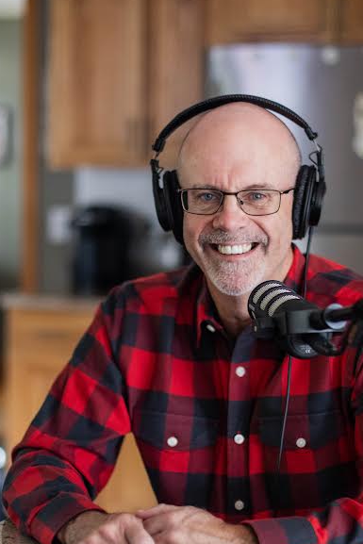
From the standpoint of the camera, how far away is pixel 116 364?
1680 mm

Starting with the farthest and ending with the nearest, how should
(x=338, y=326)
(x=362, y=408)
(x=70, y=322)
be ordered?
(x=70, y=322) > (x=362, y=408) > (x=338, y=326)

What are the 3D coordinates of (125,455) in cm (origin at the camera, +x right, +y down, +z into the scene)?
(-20, 67, 408)

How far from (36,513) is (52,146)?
130 inches

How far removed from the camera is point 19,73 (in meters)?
7.96

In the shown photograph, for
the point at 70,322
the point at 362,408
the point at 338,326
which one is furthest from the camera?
the point at 70,322

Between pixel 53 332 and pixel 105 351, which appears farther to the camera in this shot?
pixel 53 332

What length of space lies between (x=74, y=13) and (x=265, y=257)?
314 centimetres

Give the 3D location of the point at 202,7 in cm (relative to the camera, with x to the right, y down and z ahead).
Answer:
(8, -103, 433)

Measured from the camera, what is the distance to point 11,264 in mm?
7958

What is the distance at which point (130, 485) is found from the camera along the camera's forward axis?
4.07 m

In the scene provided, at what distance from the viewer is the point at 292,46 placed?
12.5ft

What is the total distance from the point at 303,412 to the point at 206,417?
0.52 ft

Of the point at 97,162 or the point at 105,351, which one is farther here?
the point at 97,162

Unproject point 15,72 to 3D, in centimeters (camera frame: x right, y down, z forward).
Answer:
(-118, -142, 798)

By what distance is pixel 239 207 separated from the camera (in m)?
1.61

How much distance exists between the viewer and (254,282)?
1604 mm

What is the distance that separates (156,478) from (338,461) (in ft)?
0.91

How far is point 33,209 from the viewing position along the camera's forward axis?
4.91 m

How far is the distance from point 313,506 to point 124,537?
0.37 m

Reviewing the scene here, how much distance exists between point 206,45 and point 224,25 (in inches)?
6.3

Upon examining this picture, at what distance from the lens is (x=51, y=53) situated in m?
4.58

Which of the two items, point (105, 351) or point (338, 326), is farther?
point (105, 351)
